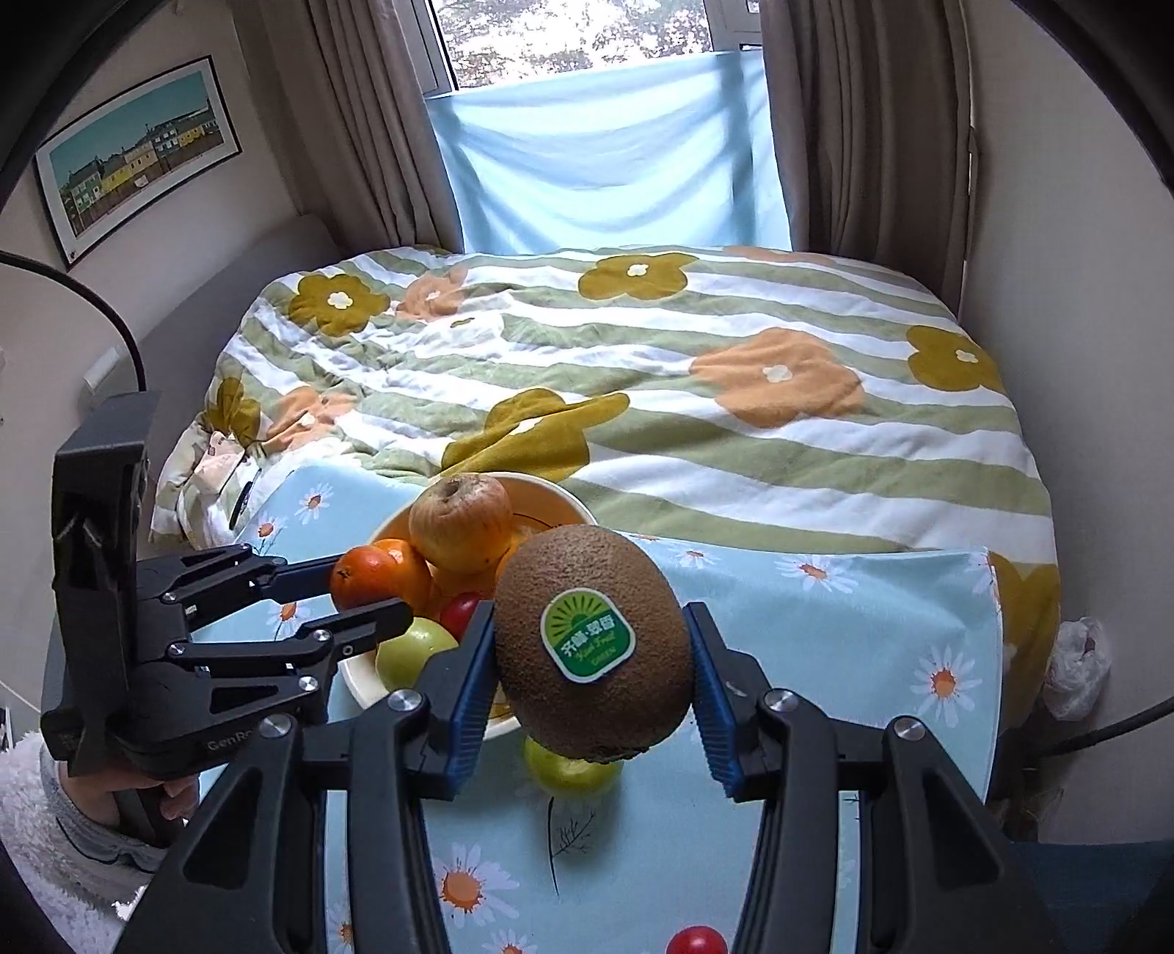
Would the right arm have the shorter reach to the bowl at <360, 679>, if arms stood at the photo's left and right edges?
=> no
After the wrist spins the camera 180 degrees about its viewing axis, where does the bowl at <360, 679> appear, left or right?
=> right
